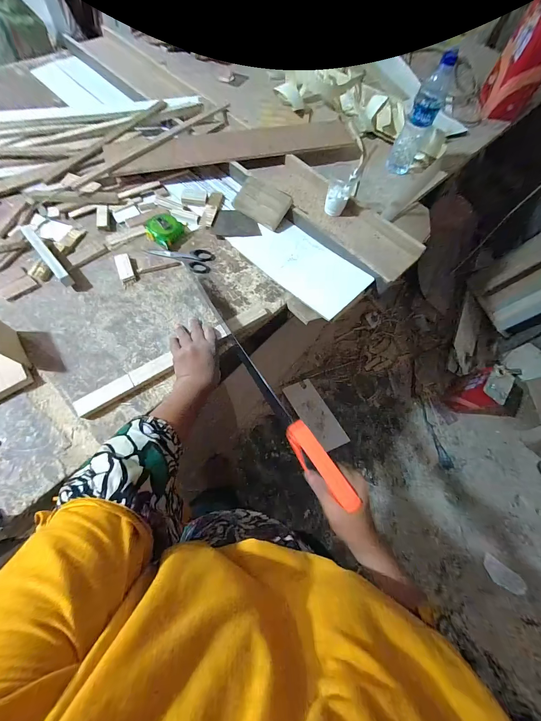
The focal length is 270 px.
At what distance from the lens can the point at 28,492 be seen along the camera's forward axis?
0.412 metres

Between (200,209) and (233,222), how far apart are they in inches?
3.70

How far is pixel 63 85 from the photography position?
84.4 centimetres

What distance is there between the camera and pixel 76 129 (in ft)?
2.379

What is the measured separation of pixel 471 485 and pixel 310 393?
839mm

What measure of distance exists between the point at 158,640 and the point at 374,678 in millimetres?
137

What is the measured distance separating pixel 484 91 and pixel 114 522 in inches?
62.71

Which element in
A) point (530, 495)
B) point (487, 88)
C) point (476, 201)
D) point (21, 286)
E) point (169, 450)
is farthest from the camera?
point (476, 201)

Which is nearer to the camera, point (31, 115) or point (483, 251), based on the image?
point (31, 115)

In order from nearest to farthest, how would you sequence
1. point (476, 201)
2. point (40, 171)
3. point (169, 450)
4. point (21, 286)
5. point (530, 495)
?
point (169, 450), point (21, 286), point (40, 171), point (530, 495), point (476, 201)

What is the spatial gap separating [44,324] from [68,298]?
0.068 meters

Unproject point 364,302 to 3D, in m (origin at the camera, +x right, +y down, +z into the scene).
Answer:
(0.492, -0.305, 1.437)

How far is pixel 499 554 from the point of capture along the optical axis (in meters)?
1.147

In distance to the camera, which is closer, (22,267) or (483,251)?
(22,267)

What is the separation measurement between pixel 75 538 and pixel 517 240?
2.178m

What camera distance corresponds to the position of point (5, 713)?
116 millimetres

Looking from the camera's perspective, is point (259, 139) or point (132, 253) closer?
point (132, 253)

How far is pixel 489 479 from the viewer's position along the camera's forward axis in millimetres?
1264

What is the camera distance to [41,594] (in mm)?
168

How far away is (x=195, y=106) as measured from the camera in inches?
29.88

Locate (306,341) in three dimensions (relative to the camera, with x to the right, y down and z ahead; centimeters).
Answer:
(18.8, -10.1, 143.6)

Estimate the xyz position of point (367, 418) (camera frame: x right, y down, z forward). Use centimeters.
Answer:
(47.0, 27.9, 132.4)

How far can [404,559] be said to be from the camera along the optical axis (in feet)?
3.676
